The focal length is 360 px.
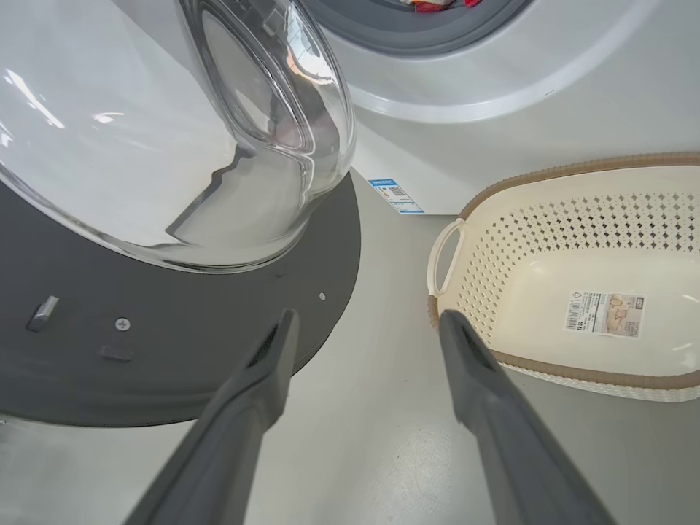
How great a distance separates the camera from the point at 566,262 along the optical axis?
19.31 inches

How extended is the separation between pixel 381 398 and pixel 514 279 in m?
0.281

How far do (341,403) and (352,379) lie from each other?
0.045m

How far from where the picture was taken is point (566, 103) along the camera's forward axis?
1.133 feet

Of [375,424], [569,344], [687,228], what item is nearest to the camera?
[687,228]

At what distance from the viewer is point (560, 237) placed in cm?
48.5

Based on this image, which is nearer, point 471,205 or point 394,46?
point 394,46

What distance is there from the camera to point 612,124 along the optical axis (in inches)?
13.35

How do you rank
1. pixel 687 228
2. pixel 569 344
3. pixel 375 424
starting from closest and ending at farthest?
pixel 687 228 → pixel 569 344 → pixel 375 424

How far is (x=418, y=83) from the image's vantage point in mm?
435

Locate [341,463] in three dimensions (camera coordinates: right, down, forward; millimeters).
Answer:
(-13, 317, 563)

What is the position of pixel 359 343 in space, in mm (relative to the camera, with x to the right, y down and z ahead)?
(18, 156, 684)

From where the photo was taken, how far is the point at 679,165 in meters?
0.325

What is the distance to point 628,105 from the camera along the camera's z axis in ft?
1.032

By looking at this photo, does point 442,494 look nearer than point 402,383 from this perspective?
Yes

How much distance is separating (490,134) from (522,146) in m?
0.040

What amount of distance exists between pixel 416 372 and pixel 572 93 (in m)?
0.424

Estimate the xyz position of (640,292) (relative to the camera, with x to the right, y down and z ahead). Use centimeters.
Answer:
(34.4, 3.6, 41.2)

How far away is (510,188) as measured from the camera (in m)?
0.462

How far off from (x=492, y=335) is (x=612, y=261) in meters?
0.180

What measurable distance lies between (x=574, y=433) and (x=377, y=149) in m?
0.468

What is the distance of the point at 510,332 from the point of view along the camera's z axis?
1.625ft

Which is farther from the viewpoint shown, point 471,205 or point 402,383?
point 402,383
